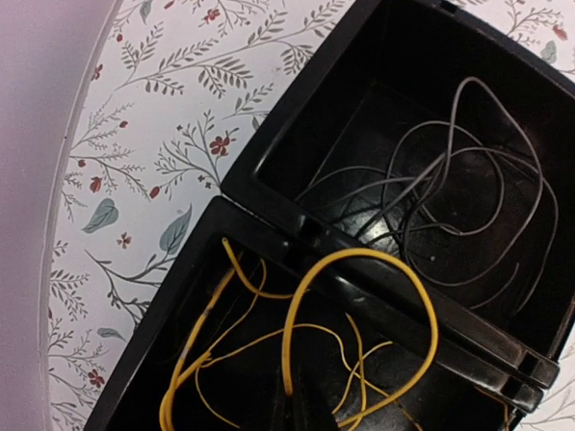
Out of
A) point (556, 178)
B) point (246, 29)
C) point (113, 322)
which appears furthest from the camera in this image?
point (246, 29)

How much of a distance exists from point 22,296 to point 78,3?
0.30 meters

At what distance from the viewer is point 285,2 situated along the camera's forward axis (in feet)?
0.69

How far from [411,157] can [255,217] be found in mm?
113

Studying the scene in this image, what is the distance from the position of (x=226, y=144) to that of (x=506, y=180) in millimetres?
172

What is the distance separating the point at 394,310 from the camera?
95 millimetres

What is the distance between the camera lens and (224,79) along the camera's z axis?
20.3 cm

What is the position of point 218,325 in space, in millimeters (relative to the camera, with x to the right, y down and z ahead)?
(-38, 61, 172)

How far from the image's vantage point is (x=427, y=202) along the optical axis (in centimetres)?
17.0

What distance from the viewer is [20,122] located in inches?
8.41

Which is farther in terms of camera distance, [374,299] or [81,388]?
[81,388]

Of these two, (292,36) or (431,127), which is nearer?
(431,127)

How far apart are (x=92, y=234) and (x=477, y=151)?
25.4 cm

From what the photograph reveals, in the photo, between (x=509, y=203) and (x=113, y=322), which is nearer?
(x=509, y=203)

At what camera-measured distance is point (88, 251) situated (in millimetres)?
198

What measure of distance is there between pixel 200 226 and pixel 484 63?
0.448ft

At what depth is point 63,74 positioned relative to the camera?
0.830 feet

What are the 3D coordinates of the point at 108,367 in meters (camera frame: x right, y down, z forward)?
(-0.121, 0.102, 0.183)

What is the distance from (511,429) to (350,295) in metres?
0.13

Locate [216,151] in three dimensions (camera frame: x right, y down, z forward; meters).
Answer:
(-0.044, -0.039, 0.195)

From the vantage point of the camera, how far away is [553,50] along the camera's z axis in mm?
177

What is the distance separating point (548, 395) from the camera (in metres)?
0.14

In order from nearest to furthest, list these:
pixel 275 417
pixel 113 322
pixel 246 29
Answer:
pixel 275 417 → pixel 113 322 → pixel 246 29
